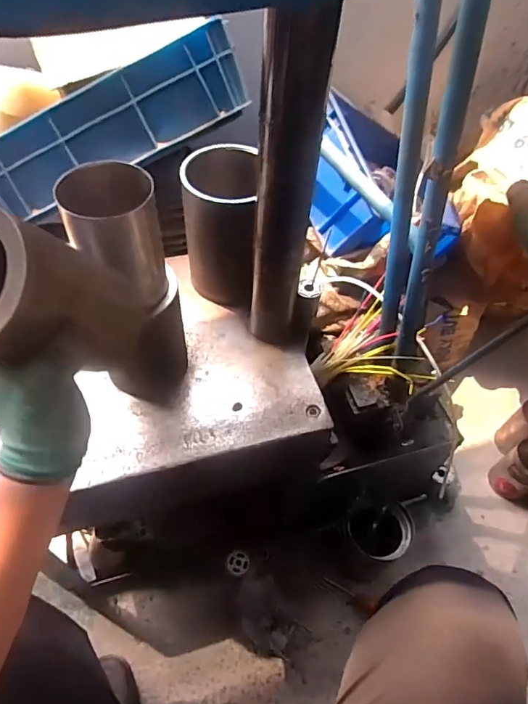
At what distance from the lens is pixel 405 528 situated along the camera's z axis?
0.839 meters

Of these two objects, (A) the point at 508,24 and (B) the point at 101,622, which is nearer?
(B) the point at 101,622

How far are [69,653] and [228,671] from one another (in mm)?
427

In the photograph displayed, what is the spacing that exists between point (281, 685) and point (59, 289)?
82.4 centimetres

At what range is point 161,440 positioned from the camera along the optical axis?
1.981ft

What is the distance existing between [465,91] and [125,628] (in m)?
0.951

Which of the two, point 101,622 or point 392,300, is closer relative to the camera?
point 392,300

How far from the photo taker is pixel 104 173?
1.566 ft

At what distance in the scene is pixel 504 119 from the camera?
111.9 centimetres

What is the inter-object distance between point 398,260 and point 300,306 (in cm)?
14.7

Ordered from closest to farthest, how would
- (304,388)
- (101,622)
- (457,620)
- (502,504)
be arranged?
(457,620) → (304,388) → (101,622) → (502,504)

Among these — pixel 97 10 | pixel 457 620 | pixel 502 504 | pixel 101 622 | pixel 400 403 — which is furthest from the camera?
pixel 502 504

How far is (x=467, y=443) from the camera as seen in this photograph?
1.152 meters

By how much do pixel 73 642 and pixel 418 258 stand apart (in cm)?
60.8

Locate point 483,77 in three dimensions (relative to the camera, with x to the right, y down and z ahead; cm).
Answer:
(52.3, -64.8, 121.5)

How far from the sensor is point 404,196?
62.6 centimetres

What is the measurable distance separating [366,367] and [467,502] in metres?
0.540

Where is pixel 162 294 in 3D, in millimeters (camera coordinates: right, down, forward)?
(-117, -63, 551)

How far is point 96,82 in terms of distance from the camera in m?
0.711

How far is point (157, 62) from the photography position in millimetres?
706

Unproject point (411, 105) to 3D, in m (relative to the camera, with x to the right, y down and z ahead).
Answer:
(0.164, -0.272, 0.564)

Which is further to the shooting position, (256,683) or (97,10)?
(256,683)

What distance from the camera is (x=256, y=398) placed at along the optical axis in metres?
0.653
